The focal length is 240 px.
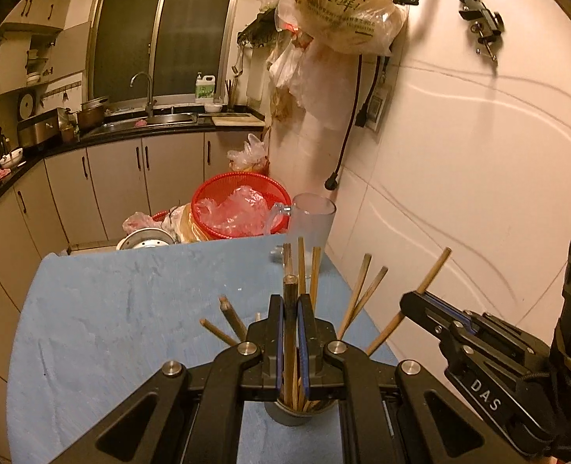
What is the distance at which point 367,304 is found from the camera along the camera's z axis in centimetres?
57.2

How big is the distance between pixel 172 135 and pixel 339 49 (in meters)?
1.05

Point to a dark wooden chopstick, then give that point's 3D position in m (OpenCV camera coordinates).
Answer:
[290,284], at (0.002, 0.025, 0.112)

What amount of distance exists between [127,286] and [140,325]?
0.311 ft

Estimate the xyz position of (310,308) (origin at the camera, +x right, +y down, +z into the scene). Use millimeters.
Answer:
(11, 34, 104)

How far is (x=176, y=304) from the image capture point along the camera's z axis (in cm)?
36.4

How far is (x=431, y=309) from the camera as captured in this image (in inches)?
5.13

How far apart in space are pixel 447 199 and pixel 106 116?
2.00 metres

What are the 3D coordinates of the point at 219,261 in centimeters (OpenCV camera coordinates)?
(-13.2, 5.9, 46.7)

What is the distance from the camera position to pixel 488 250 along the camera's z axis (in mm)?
270

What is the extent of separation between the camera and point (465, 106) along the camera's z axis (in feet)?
0.87

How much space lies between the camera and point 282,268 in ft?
1.58

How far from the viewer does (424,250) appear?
15.80 inches

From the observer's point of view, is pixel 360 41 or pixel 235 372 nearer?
pixel 235 372

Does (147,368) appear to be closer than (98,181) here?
Yes

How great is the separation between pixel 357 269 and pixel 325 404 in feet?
1.47

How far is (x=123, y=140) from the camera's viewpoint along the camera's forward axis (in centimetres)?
102.7
